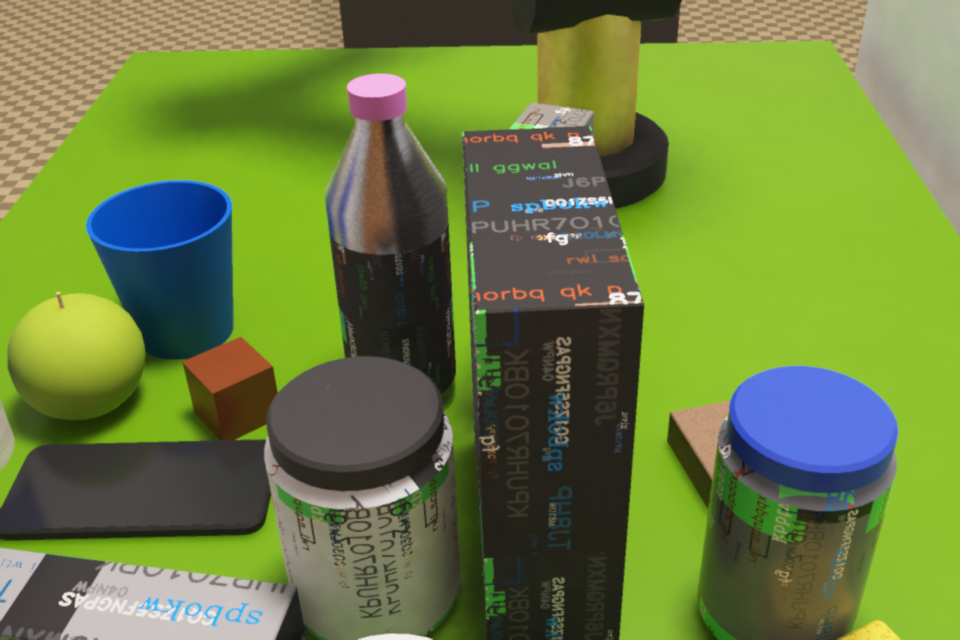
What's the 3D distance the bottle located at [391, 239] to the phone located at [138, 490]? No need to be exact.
Around 20 centimeters.
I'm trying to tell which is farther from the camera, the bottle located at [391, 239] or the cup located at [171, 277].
The farther one is the cup.
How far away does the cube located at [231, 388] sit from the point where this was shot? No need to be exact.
It's about 61 centimeters away.
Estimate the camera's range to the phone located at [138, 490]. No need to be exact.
Estimated at 59 centimeters.
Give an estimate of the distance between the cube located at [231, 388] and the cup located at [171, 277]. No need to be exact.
Looks like 9 centimeters.
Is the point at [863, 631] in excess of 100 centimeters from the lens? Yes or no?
no
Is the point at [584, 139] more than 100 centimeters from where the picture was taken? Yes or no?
no
